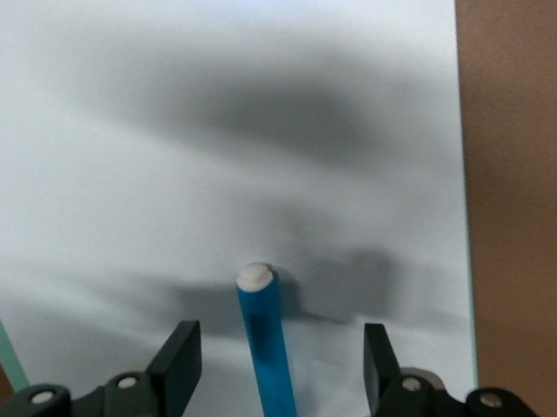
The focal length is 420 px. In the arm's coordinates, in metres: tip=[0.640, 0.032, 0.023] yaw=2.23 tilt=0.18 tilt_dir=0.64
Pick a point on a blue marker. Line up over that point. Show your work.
Blue marker: at (266, 357)
Where the gripper would land: (287, 318)
Error right in the image ≈ -0.009 m
Error up in the image ≈ -0.015 m
Image right, in the arm's axes = (cos(yaw), sin(yaw)) = (cos(2.23), sin(2.23)) = (-0.612, 0.790)
Image up, in the arm's axes = (-sin(yaw), cos(yaw)) = (-0.790, -0.612)
Move = error right * image right + error up * image up = -0.009 * (-0.612, 0.790) + (-0.015) * (-0.790, -0.612) = (0.017, 0.002) m
New position = tip + move = (0.640, 0.032) + (0.017, 0.002) = (0.657, 0.034) m
Length of the move = sqrt(0.017^2 + 0.002^2) = 0.017 m
Lined up already (within 0.02 m)? 0.017 < 0.02, so yes
